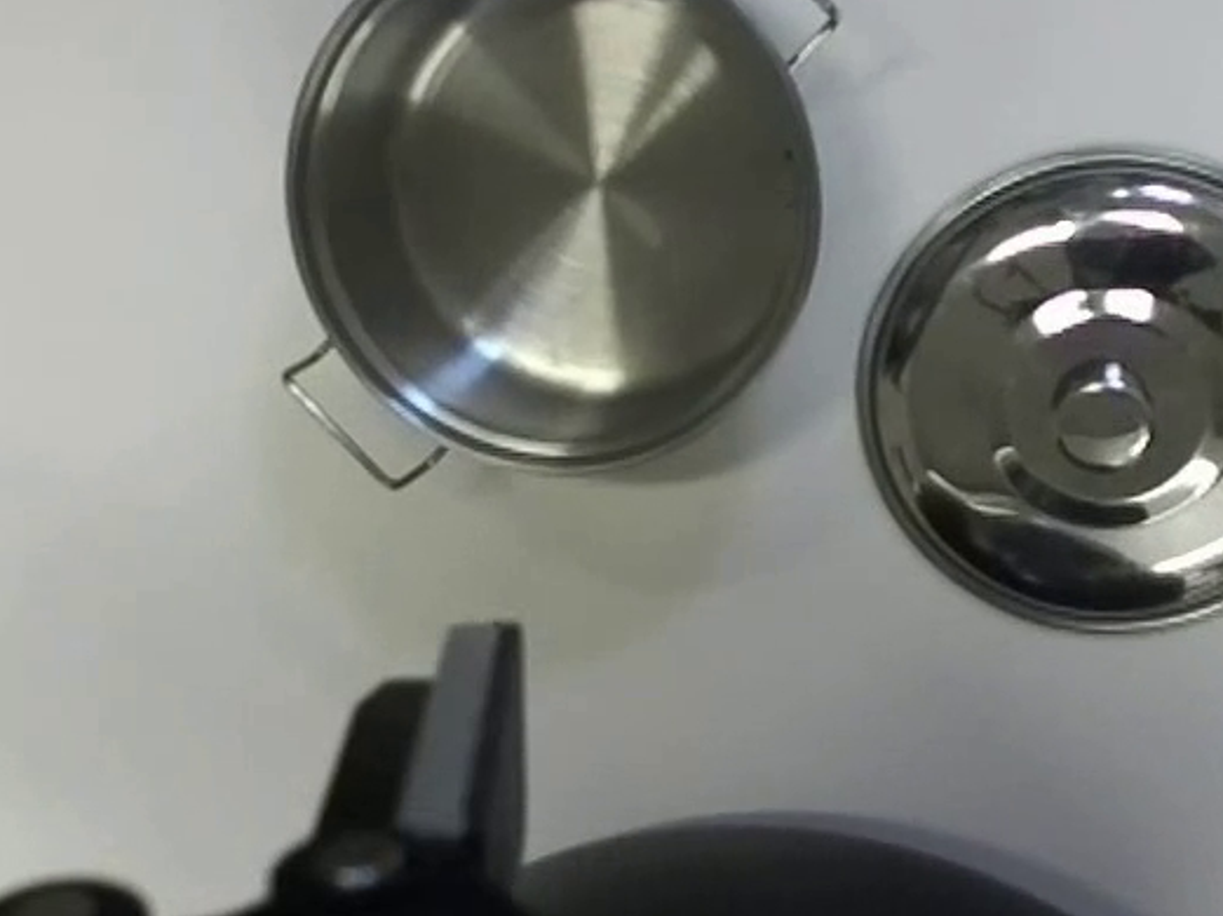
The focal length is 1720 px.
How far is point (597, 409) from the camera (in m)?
0.35
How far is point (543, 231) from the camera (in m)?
0.35
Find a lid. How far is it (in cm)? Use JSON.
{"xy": [1116, 353], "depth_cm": 32.5}
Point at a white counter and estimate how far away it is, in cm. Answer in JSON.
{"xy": [102, 588], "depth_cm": 40.8}
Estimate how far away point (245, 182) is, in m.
0.37
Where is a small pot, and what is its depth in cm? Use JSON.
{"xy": [559, 193], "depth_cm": 34.6}
